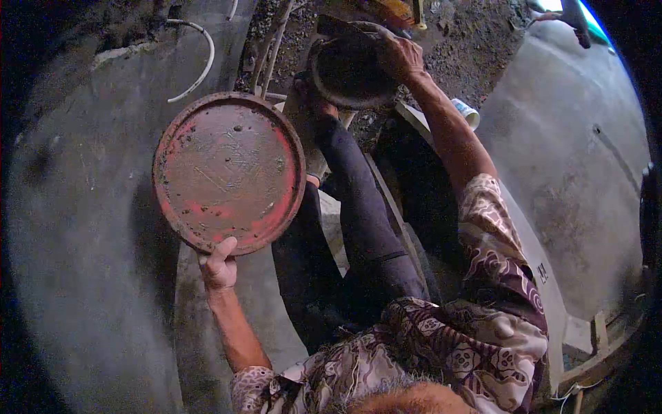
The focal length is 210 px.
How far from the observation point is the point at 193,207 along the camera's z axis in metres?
0.299

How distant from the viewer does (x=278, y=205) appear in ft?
1.370

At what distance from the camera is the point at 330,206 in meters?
0.494

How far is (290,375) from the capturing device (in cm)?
23.4

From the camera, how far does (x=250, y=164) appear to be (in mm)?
374

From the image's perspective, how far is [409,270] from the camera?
410 mm

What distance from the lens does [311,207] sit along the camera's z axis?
1.726 ft
